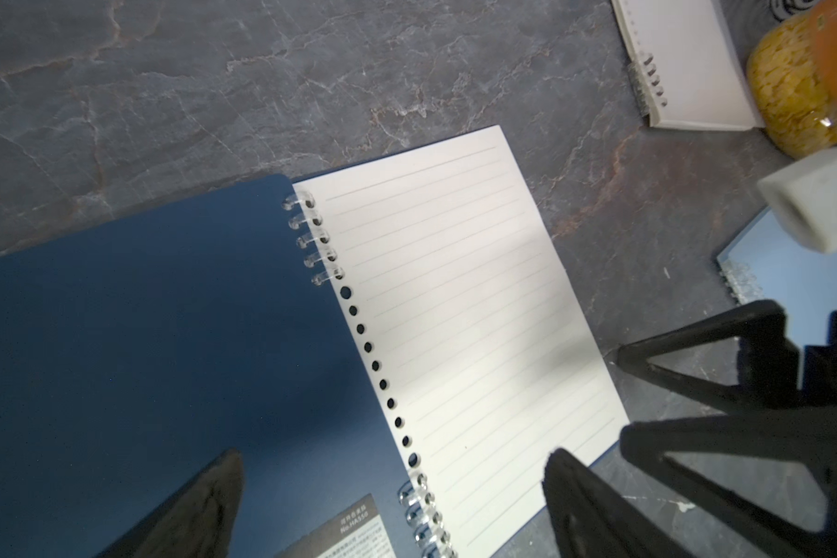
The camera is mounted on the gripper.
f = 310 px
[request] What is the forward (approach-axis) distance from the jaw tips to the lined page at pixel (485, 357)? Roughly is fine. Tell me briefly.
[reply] Approximately 81 millimetres.
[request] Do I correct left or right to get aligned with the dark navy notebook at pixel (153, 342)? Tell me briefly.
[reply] Confirmed: left.
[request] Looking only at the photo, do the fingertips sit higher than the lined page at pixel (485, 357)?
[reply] No.
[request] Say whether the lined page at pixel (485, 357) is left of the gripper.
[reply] no
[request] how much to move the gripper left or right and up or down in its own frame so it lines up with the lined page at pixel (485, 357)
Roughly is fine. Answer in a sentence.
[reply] The gripper should go 51 millimetres right and 30 millimetres down.
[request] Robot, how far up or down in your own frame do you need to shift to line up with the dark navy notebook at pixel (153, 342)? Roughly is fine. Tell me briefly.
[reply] About 8 millimetres up.
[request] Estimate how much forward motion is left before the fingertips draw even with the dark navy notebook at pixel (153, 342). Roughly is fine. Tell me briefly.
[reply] Still 44 millimetres.
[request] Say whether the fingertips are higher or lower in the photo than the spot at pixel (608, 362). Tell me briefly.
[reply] In the photo, the fingertips appear lower than the spot at pixel (608, 362).
